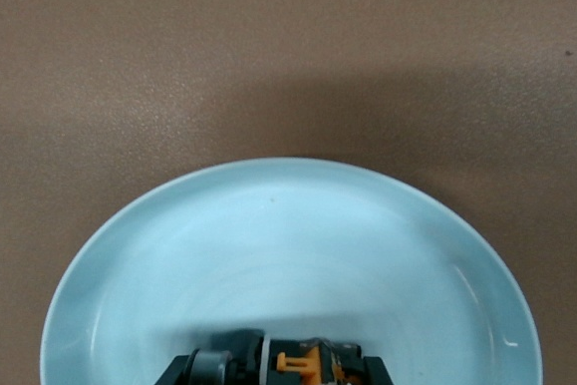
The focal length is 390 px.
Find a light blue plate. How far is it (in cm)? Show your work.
Pixel: (289, 247)
Edge pixels: (57, 289), (524, 299)
Size in the image = √((524 − 57)² + (299 − 289)²) = 467 px
True size ≈ 16.1 cm
Depth = focal length × true size ÷ size in the image = 390 × 16.1 ÷ 467 = 13.4 cm
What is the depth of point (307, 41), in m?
0.127
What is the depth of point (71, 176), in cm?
14.1
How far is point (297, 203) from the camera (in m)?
0.131
